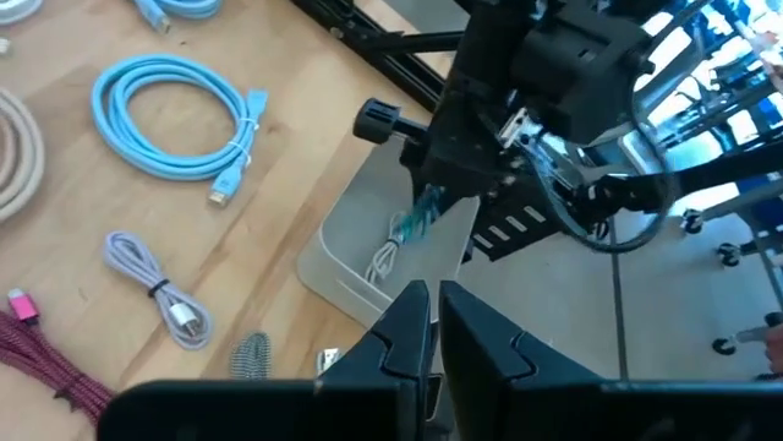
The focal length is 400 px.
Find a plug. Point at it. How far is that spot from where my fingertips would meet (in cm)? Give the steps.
Where the fingertips would meet: at (431, 293), depth ~ 11.0 cm
Plug: at (20, 299), depth ~ 26.1 cm
Forward = object depth - fingertip depth = 26.1 - 11.0 = 15.1 cm
Right of the fingertips ~ -26.0 cm
Down from the fingertips ~ 3.1 cm
Total distance = sqrt(forward**2 + right**2 + down**2) = sqrt(15.1**2 + (-26.0)**2 + 3.1**2) = 30.2 cm
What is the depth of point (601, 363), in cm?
192.8
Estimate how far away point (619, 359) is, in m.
2.03
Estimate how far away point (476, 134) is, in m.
0.30
